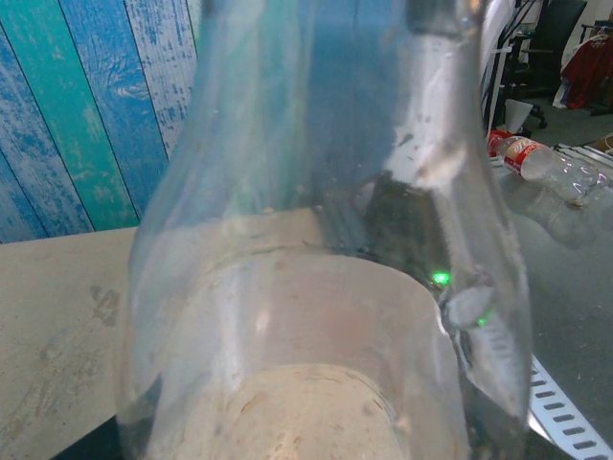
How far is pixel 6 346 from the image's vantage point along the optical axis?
408 mm

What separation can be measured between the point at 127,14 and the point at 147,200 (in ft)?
0.950

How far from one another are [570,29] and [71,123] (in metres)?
3.690

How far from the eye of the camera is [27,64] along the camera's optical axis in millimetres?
520

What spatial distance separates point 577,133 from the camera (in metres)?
2.730

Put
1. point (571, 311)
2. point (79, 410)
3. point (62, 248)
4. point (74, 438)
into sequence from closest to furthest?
point (74, 438)
point (79, 410)
point (571, 311)
point (62, 248)

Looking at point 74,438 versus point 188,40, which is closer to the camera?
point 74,438

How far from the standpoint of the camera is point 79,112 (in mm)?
563

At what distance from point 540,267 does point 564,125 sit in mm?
3103

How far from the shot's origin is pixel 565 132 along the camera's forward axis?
9.065 feet

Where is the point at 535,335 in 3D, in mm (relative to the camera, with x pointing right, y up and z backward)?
(237, -110, -385)

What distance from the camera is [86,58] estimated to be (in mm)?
526

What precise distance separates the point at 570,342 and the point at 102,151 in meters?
0.682

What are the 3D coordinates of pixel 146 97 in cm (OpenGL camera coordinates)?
(-24.7, 20.3, -56.5)

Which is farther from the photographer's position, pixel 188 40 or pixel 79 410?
pixel 188 40

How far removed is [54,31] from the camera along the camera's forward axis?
503mm

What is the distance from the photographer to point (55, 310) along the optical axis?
1.487 feet

